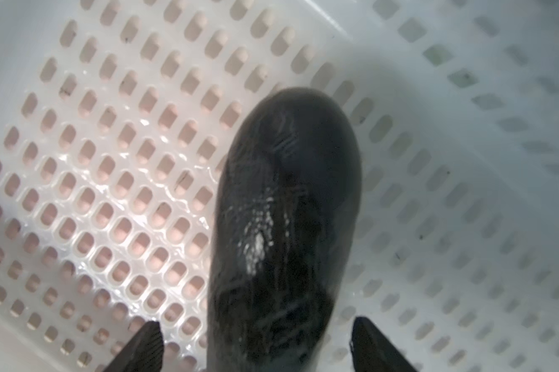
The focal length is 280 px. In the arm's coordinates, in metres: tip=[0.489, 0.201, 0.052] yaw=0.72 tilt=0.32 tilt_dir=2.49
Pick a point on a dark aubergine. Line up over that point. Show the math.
Dark aubergine: at (288, 191)
Going straight down, the gripper lands at: (249, 334)
Gap right in the image ≈ 0.012 m
Gap up in the image ≈ 0.047 m
Image right, in the arm's axes = (cos(yaw), sin(yaw)) = (cos(0.72), sin(0.72)) = (0.752, 0.659)
Image up, in the arm's axes = (-sin(yaw), cos(yaw)) = (-0.659, 0.752)
Move = gap right × image right + gap up × image up = 0.012 × (0.752, 0.659) + 0.047 × (-0.659, 0.752) = (-0.022, 0.043) m
Target = tip + move = (0.489, 0.201) + (-0.022, 0.043) = (0.467, 0.244) m
Distance to move = √((-0.022)² + 0.043²) = 0.048 m
Lined up before the move (within 0.02 m)? 0.048 ≥ 0.02, so no
